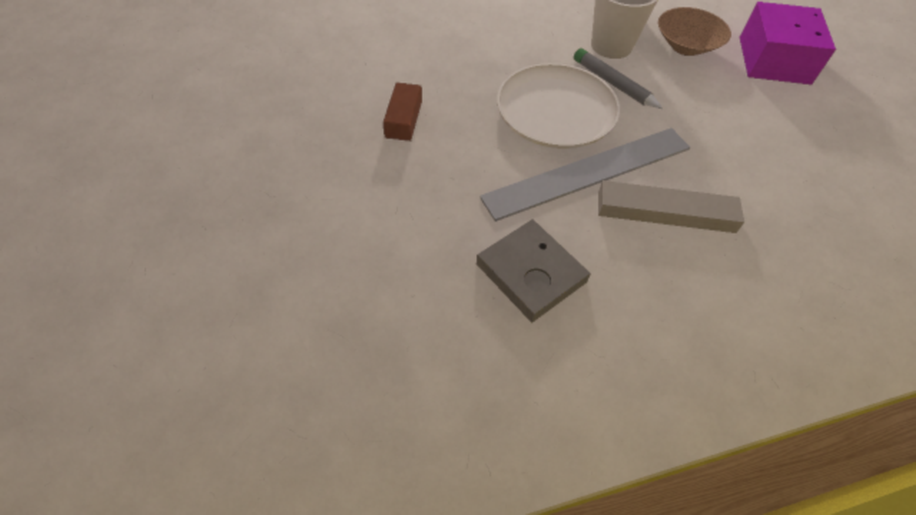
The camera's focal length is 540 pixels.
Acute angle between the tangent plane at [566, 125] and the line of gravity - 90°
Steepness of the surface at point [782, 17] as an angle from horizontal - 0°
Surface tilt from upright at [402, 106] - 90°
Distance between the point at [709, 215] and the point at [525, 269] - 19.0cm
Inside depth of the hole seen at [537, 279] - 0.4cm
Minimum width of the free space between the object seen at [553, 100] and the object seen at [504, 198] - 1.2cm
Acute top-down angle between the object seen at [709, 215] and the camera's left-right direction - 8°
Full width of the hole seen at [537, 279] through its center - 2.4cm
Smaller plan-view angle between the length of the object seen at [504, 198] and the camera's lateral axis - 25°
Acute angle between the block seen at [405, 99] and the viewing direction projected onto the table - 7°
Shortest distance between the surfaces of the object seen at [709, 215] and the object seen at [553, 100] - 5.4cm
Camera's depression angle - 56°
